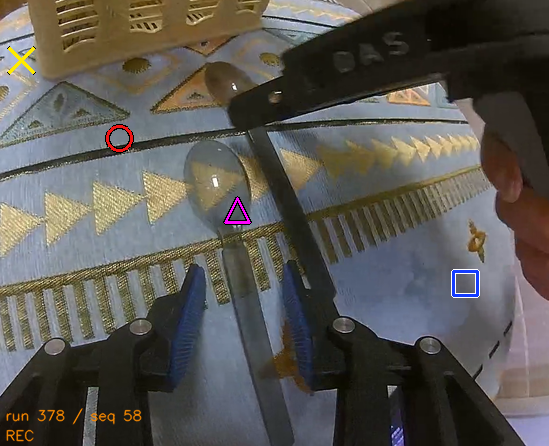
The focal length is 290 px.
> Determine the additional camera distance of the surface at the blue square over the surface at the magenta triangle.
54 mm
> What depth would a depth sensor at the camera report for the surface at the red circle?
135 mm
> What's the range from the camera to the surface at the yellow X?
121 mm
